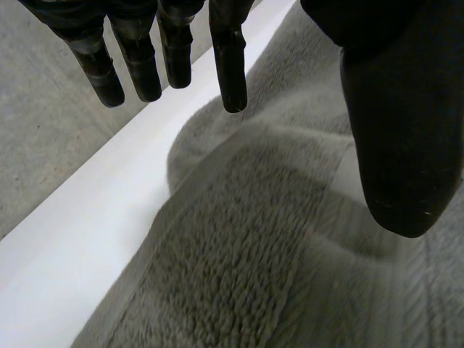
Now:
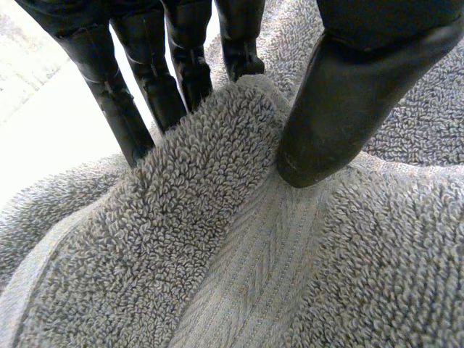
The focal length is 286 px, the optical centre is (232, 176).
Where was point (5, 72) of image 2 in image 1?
[83, 122]
